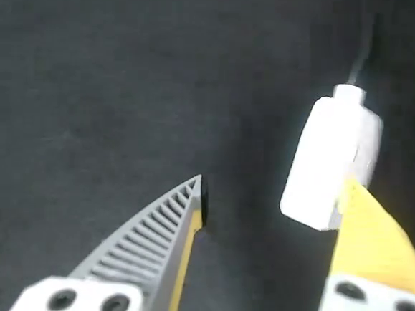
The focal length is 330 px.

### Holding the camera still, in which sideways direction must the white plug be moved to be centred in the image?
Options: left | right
left

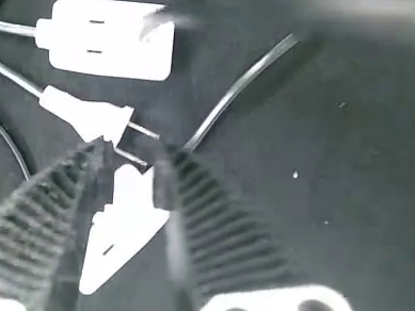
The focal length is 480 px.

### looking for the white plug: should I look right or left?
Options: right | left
left

